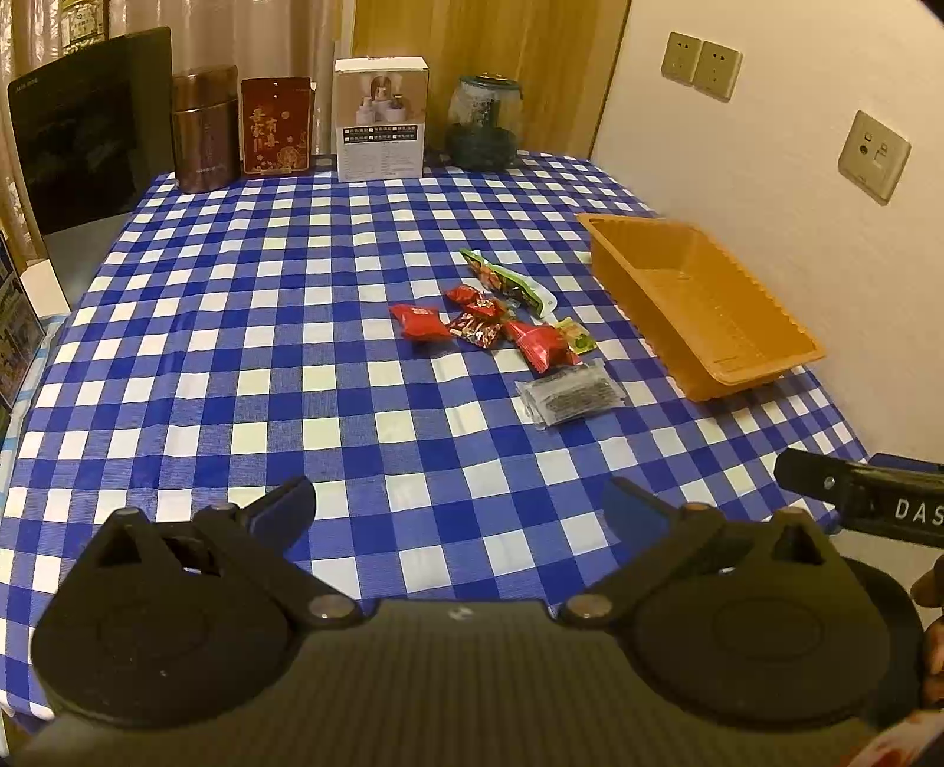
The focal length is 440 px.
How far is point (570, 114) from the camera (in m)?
0.75
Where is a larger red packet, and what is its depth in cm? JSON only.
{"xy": [540, 345], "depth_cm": 35.5}
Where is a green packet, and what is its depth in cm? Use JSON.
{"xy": [507, 284], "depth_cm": 42.7}
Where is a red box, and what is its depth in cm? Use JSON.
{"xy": [277, 127], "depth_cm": 53.9}
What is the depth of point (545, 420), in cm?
32.4
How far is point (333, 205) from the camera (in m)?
0.56
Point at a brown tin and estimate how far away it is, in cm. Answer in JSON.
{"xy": [203, 138], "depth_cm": 49.6}
